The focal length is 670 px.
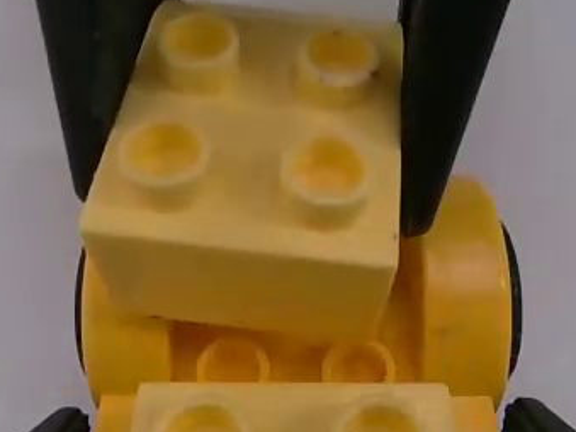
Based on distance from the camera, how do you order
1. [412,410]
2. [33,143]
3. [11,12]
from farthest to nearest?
[11,12] > [33,143] > [412,410]

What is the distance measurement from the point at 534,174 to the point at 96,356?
3.79 inches

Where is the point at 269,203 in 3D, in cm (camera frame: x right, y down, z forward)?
(-0.2, -0.1, 6.9)

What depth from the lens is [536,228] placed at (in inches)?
5.11

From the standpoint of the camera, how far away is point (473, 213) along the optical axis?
0.293 ft

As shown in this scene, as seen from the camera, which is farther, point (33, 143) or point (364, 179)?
point (33, 143)

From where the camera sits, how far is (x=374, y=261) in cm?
6.6

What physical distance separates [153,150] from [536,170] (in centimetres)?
9.4

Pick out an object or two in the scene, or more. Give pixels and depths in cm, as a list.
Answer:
- pale block (245, 196): 6.9 cm
- car (468, 281): 8.4 cm

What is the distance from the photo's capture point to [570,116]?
0.483ft

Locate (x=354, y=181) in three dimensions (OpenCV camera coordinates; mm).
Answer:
(7, -4, 69)

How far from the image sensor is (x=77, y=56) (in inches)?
2.75

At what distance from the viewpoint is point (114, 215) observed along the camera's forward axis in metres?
0.07

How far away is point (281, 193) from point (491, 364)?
3.7 centimetres

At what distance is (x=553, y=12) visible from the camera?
0.17 meters

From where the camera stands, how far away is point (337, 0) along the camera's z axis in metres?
0.17

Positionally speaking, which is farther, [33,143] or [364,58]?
[33,143]
